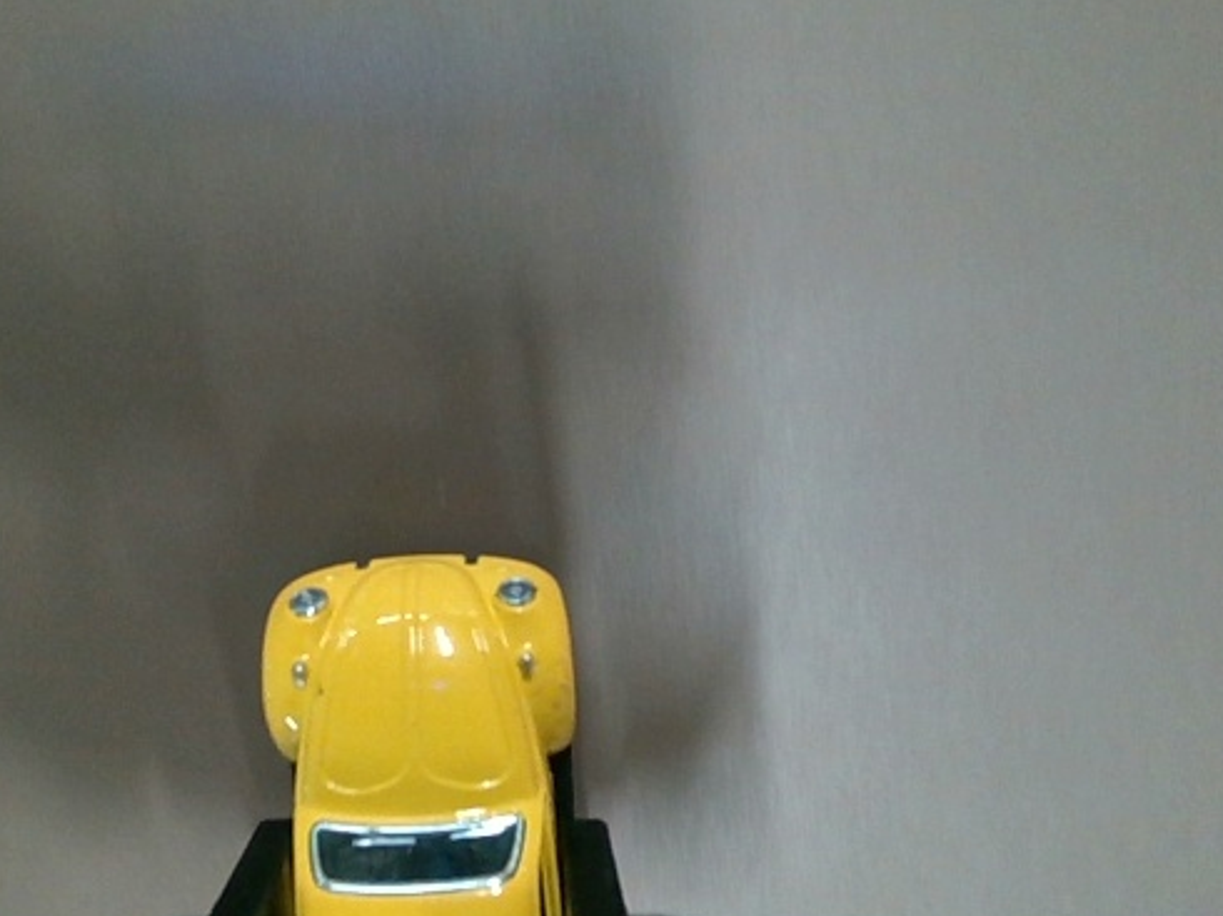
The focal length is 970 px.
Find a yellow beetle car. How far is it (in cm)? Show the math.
Position in the image: (418, 670)
Opposite edges: (295, 832), (555, 832)
Size in the image = 555 - 295 = 260 px
Actual size: about 3.4 cm
Depth = focal length * actual size / size in the image = 970 * 3.4 / 260 = 12.7 cm
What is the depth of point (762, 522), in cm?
15.2
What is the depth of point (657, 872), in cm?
16.0
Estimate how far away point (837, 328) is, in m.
0.148
